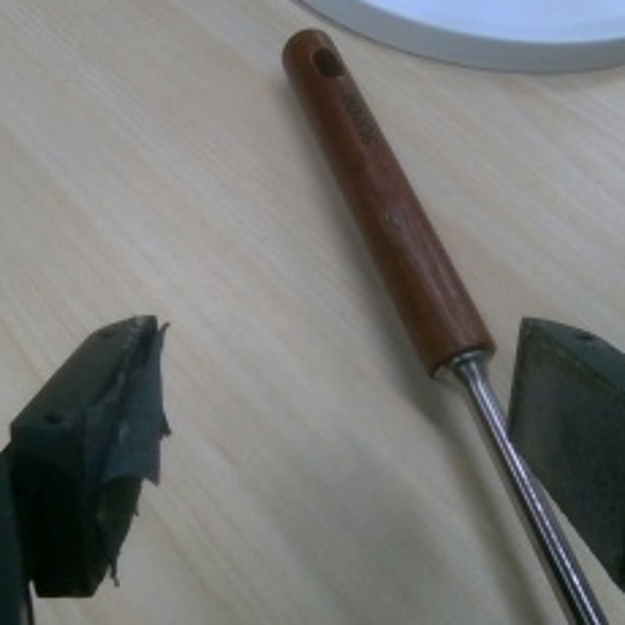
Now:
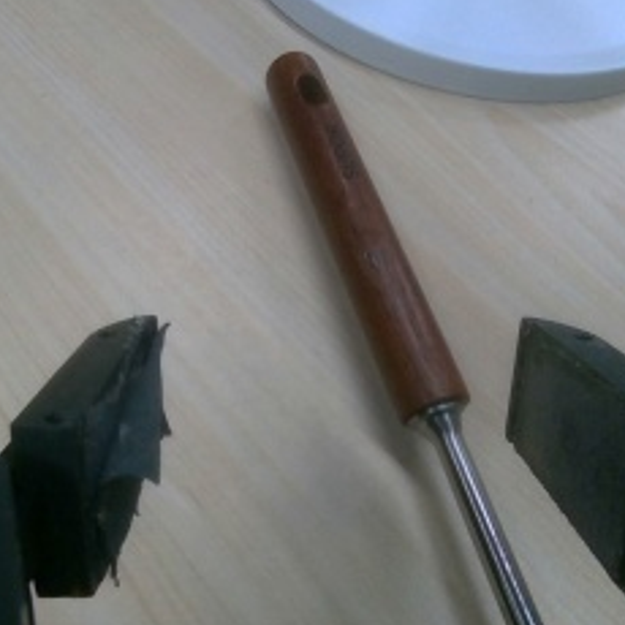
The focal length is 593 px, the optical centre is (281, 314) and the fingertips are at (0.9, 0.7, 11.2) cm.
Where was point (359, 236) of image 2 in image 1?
[379, 197]
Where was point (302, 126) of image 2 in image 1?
[319, 98]
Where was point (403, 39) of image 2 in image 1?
[412, 14]
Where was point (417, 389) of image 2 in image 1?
[442, 340]
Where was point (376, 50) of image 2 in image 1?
[387, 26]
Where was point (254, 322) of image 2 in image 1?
[279, 286]
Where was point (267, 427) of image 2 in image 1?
[296, 385]
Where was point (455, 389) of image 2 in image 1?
[480, 339]
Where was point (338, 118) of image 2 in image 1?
[354, 88]
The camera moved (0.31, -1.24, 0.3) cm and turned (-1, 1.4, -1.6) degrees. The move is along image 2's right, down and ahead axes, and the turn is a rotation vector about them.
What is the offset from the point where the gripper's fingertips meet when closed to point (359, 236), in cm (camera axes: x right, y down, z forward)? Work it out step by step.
Same point in image 1: (379, 197)
Lens distortion: small
Corrected for the turn = (379, 197) rotated by (1, -1.4, 1.6) degrees = (368, 189)
Parallax in y = 189 - 236 = -47 px
Pixels from centre = 189 - 314 = -125 px
Depth = (focal length * move down - pixels from centre * move ahead) / parallax = (593 * (-1.24) - (-125) * 0.3) / (-47) = (-735.32 - (-37.5)) / (-47) = -697.82 / (-47) = 14.8 cm
Right of the camera = (x - centre x) * depth / focal length = (359 - 281) * 14.8 / 593 = 1.9 cm
Down from the camera = (y - centre y) * depth / focal length = (236 - 314) * 14.8 / 593 = -1.9 cm
Offset = (right, down, depth) - fingertips = (1.9, -1.9, 14.8) - (0.9, 0.7, 11.2) = (1.0, -2.6, 3.6) cm
Is that point where the fingertips would close? no
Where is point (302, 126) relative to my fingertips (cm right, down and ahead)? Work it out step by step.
Same point in image 1: (319, 98)
Lens distortion: small
Corrected for the turn = (319, 98) rotated by (1, -1.4, 1.6) degrees = (311, 87)
Parallax in y = 87 - 126 = -39 px
Pixels from centre = 87 - 314 = -227 px
Depth = (focal length * move down - pixels from centre * move ahead) / parallax = (593 * (-1.24) - (-227) * 0.3) / (-39) = (-735.32 - (-68.1)) / (-39) = -667.22 / (-39) = 17.1 cm
Right of the camera = (x - centre x) * depth / focal length = (302 - 281) * 17.1 / 593 = 0.6 cm
Down from the camera = (y - centre y) * depth / focal length = (126 - 314) * 17.1 / 593 = -5.4 cm
Offset = (right, down, depth) - fingertips = (0.6, -5.4, 17.1) - (0.9, 0.7, 11.2) = (-0.3, -6.1, 5.9) cm
Is that point where the fingertips would close? no
